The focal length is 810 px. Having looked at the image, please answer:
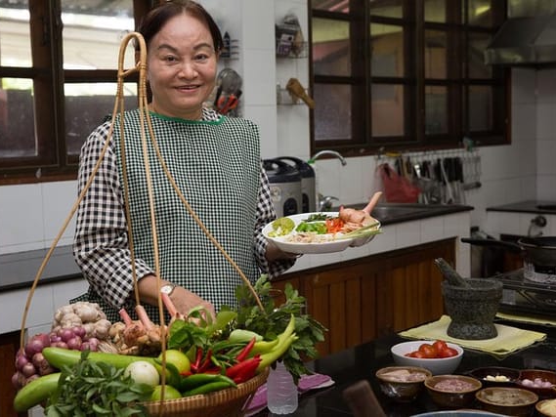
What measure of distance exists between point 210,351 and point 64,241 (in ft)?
7.70

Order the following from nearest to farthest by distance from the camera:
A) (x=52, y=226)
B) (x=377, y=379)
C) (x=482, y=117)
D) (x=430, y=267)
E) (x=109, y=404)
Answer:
(x=109, y=404)
(x=377, y=379)
(x=52, y=226)
(x=430, y=267)
(x=482, y=117)

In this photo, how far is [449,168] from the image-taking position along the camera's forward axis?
5.56 m

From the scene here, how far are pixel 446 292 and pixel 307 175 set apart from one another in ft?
6.01

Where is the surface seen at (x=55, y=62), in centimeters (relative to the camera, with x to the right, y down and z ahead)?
(-97, -64, 351)

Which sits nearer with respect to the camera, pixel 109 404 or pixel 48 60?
pixel 109 404

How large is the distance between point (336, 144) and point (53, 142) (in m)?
1.95

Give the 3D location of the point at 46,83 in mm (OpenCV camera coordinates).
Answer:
(-1017, -549, 3530)

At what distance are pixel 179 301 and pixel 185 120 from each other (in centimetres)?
53

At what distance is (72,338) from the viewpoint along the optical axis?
133cm

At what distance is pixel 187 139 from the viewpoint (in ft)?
6.68

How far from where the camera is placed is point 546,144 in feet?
21.1

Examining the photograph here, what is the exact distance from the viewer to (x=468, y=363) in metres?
2.07

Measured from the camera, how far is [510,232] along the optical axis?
5817mm

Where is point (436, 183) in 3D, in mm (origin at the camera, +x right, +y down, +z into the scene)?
(1048, -168, 5352)

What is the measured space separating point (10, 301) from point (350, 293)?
1866 millimetres

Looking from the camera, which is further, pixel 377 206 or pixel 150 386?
pixel 377 206

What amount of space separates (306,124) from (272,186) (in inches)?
37.2

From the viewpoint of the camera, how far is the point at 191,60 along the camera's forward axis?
191 cm

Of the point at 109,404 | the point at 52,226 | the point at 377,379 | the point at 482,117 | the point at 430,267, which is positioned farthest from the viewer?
the point at 482,117

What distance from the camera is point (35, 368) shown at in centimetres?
130

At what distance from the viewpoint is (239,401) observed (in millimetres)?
1277

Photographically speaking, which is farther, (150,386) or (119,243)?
(119,243)
